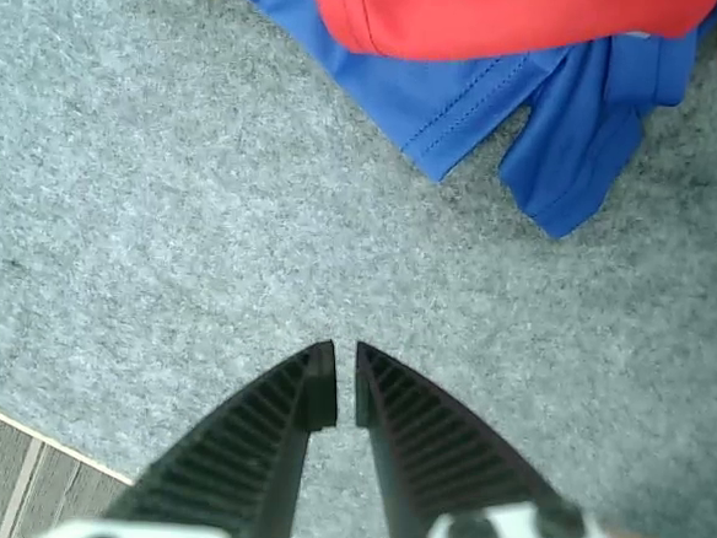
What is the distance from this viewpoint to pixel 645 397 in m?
0.239

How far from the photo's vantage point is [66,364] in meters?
0.273

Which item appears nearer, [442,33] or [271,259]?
[442,33]

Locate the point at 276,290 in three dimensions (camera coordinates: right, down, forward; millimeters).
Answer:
(-37, 10, 254)

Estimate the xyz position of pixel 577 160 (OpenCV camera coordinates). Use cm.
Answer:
(8.1, -4.0, 20.4)

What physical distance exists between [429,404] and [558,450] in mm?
170

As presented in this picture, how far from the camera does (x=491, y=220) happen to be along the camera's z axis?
23.4cm

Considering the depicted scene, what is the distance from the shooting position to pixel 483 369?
24.7cm

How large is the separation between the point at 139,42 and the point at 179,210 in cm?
7.3

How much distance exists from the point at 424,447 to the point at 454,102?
0.140 metres

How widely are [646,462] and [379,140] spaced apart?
18.3 cm

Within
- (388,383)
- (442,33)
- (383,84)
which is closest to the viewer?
(388,383)

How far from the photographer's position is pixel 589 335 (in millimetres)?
237

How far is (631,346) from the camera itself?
0.236m

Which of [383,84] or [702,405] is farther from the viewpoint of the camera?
[702,405]

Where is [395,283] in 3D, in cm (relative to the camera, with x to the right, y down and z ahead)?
(1.7, 0.6, 24.5)

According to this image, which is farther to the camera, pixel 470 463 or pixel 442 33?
pixel 442 33

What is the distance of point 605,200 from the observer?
0.227 meters

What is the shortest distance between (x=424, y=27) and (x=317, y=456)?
19.3 centimetres

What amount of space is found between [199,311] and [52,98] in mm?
115

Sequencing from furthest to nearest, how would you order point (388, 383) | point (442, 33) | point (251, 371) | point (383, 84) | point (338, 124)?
point (251, 371), point (338, 124), point (383, 84), point (442, 33), point (388, 383)

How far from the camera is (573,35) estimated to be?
15.7 centimetres

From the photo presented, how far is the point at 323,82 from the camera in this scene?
233 mm
